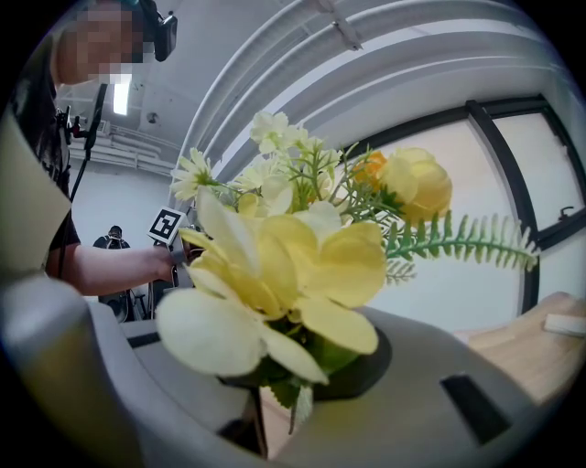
- I need the depth offset of the spot at column 226, row 150 relative to the spot at column 312, row 128, please. (Unit: mm)
= 301
- Which is at a greater distance from the camera, the spot at column 321, row 122 or the spot at column 243, row 126?
= spot at column 243, row 126
- depth of the spot at column 316, row 134
(Unit: mm)
= 757
- I want to know how far the spot at column 237, row 125 is from the camera. (Unit: mm)
= 816
- How far is the spot at column 312, row 128 to the spot at column 316, row 134, in mm?
= 48
- What distance separates the spot at column 174, row 214 from the camera, in mm?
= 215
